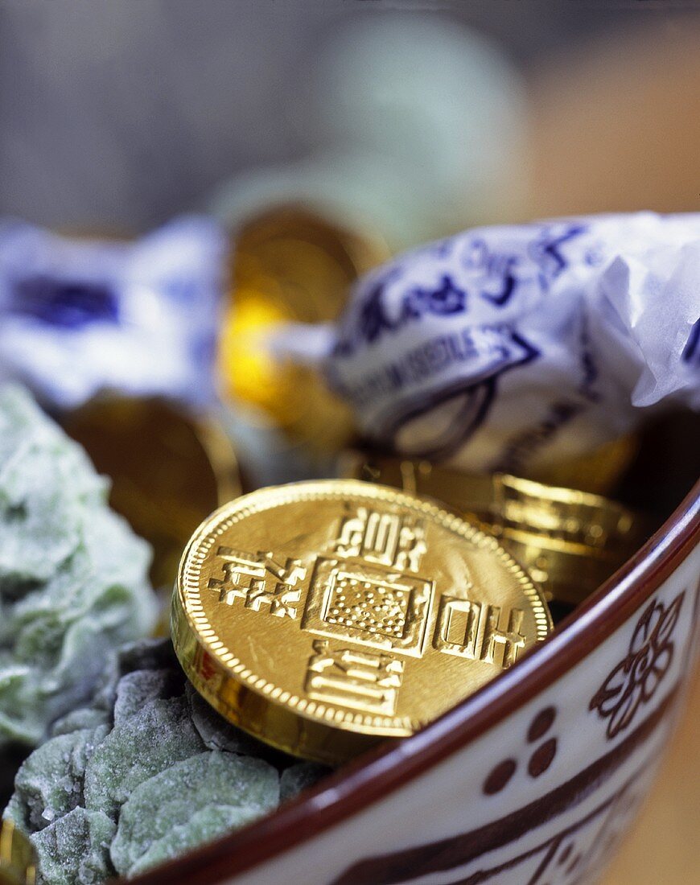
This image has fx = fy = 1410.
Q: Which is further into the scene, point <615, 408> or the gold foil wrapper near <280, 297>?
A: the gold foil wrapper near <280, 297>
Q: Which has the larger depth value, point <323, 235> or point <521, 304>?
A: point <323, 235>
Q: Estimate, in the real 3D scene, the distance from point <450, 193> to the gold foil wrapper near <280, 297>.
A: 0.056 meters
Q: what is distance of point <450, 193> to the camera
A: 0.241 meters
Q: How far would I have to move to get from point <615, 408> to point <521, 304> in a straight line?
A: 0.014 meters
